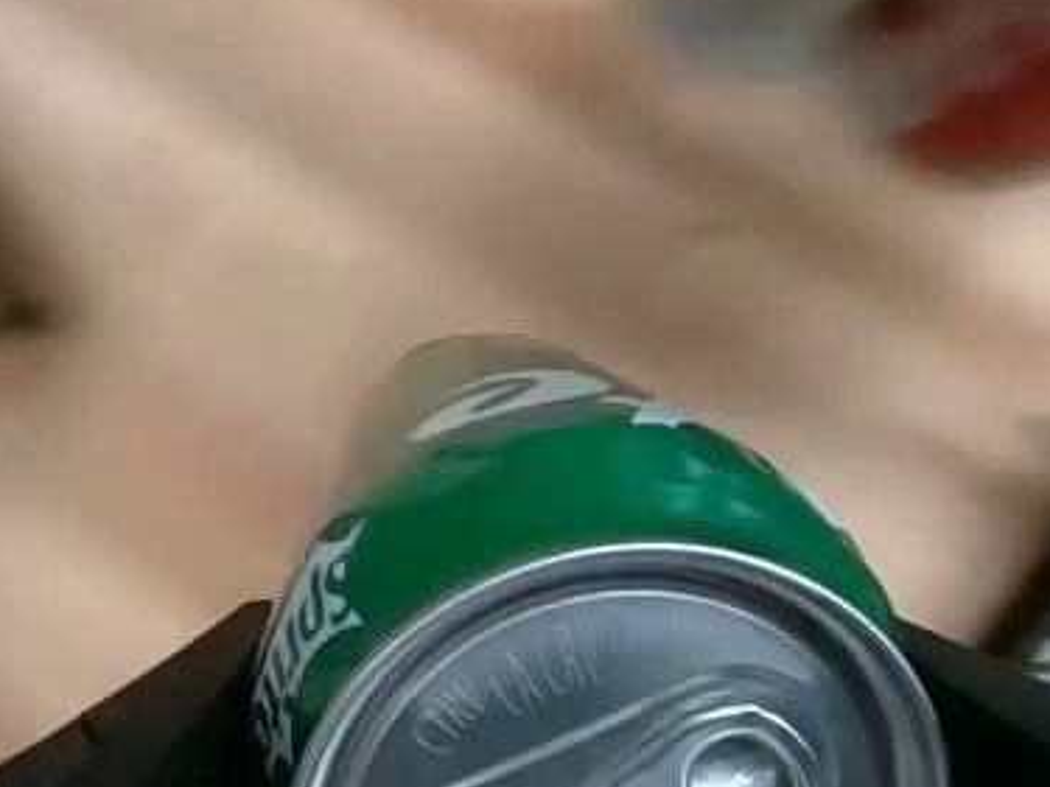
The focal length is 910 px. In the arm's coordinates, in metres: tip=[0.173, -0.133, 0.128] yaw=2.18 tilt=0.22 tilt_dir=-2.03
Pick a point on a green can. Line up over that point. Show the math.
Green can: pixel (597, 625)
Where the gripper would land: (589, 639)
Offset right in the image ≈ 0.001 m
Offset up in the image ≈ 0.014 m
Image right, in the arm's axes = (cos(yaw), sin(yaw)) = (cos(2.18), sin(2.18)) = (-0.572, 0.820)
Image up, in the arm's axes = (-sin(yaw), cos(yaw)) = (-0.820, -0.572)
Move = offset right * image right + offset up * image up = 0.001 * (-0.572, 0.820) + 0.014 * (-0.820, -0.572) = (-0.012, -0.007) m
Target = tip + move = (0.173, -0.133) + (-0.012, -0.007) = (0.161, -0.140) m
Distance to move = sqrt((-0.012)^2 + (-0.007)^2) = 0.014 m
Lined up before the move (within 0.02 m)? 0.014 < 0.02, so yes
